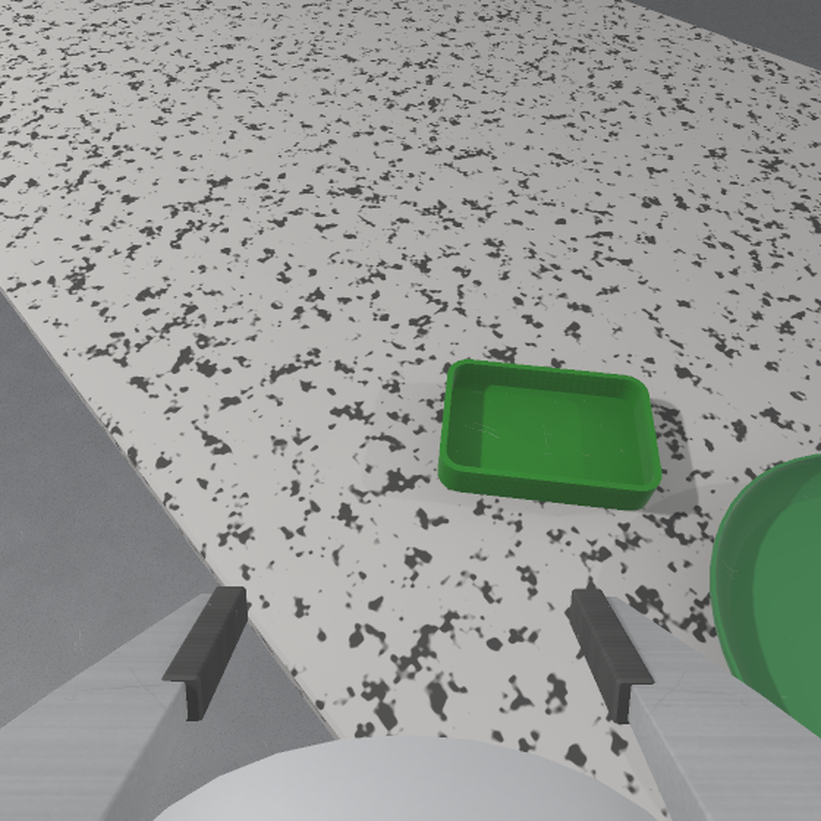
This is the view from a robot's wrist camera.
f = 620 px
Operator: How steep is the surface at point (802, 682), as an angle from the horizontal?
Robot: 0°.
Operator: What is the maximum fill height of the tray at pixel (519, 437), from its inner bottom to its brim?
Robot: 0.6 inches.
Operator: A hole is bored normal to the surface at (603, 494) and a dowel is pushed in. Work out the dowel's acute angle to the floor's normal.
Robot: 89°.
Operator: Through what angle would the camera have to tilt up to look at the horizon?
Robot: 52°.
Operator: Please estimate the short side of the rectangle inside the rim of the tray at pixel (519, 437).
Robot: 2.6 inches.
